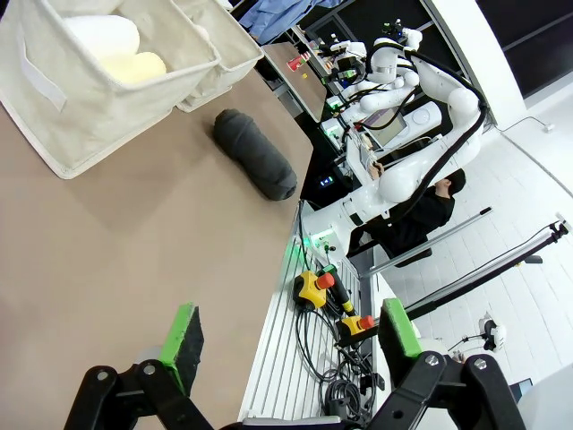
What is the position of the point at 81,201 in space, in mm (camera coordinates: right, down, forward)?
(-225, -22, 310)

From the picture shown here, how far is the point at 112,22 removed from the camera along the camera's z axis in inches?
14.48

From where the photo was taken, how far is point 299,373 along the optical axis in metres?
0.697

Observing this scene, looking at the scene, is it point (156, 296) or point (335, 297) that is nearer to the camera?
point (156, 296)

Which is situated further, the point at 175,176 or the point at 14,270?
the point at 175,176

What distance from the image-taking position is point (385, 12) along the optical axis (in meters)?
3.635

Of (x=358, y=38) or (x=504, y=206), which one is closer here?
(x=504, y=206)

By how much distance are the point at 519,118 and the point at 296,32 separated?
3.202m

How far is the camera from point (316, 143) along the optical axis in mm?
2070

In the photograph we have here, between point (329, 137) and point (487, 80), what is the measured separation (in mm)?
2912

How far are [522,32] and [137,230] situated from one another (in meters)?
4.721

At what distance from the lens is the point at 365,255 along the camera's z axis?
9.279ft

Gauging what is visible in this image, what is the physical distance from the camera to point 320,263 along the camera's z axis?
1022mm

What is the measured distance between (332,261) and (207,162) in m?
0.640

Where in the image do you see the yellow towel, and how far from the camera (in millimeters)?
[134, 67], 373 millimeters

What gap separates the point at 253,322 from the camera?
45.1cm

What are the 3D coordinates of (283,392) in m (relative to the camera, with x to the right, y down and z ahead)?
(-0.005, 0.367, 0.626)

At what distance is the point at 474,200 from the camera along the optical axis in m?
2.930
